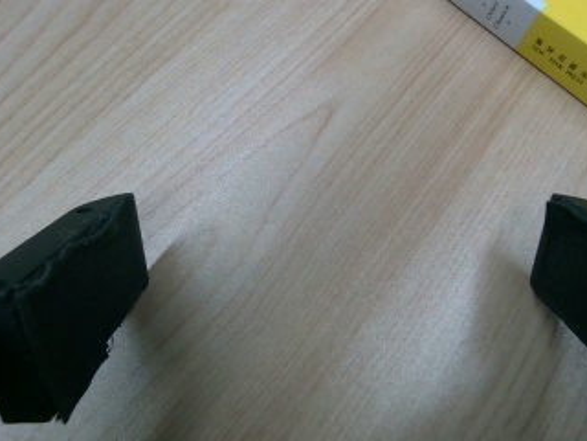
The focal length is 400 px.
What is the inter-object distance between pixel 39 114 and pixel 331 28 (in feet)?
0.300

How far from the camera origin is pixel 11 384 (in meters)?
0.057

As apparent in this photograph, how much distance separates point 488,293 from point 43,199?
11.6 centimetres

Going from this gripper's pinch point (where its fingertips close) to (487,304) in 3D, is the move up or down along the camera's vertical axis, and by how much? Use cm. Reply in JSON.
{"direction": "down", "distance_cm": 1.8}

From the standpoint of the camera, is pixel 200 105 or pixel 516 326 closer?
pixel 516 326

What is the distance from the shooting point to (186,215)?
10.4cm

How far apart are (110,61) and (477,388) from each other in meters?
0.135

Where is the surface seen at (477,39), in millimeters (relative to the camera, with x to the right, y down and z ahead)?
(59, -58, 124)

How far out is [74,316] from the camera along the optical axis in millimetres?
63

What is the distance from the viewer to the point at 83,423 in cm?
8.7

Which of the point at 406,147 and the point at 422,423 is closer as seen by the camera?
the point at 422,423

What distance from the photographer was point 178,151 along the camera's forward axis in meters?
0.111

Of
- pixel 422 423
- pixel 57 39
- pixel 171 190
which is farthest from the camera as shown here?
pixel 57 39

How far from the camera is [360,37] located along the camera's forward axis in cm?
12.6

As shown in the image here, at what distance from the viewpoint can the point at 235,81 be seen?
120mm

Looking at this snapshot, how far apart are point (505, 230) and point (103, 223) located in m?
0.093

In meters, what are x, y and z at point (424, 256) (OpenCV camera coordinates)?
(0.033, 0.009, 0.098)

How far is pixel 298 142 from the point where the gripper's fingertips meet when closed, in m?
0.027

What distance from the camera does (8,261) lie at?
6.0cm

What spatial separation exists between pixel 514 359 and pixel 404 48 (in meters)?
0.094

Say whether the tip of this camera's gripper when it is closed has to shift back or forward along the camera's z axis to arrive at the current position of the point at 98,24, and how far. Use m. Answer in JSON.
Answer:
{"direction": "forward", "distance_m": 0.019}

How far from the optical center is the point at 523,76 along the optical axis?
118 mm

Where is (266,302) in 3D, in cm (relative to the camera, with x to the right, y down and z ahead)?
(-0.6, 1.9, 9.5)

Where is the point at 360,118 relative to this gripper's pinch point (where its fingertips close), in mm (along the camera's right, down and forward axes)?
(5, -31, 3)

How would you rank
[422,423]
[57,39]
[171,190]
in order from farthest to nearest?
[57,39] > [171,190] > [422,423]

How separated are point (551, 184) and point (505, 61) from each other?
0.043 meters
